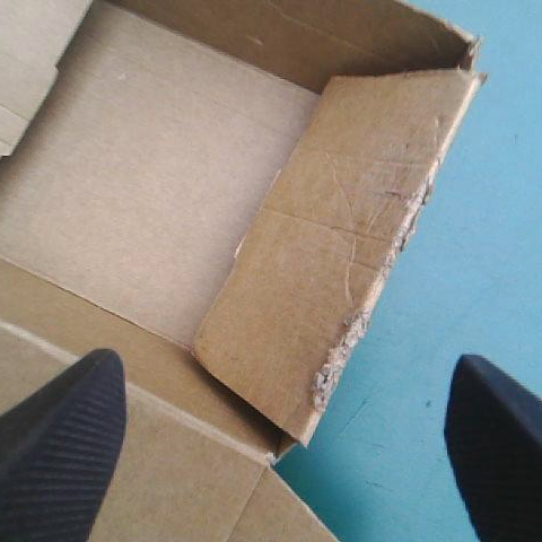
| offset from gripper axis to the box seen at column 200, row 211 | 5.2cm left and 2.9cm down |
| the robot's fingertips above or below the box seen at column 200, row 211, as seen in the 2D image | below |
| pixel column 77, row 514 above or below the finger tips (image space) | below |
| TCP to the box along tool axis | 22.6cm |
